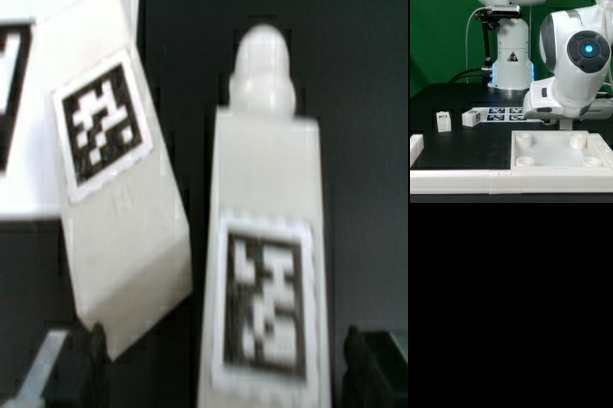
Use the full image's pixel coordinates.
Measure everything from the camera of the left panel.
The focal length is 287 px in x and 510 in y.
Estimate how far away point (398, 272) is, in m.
0.104
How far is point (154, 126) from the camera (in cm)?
9.2
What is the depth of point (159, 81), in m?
0.128
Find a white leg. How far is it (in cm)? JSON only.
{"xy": [264, 219], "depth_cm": 7.6}
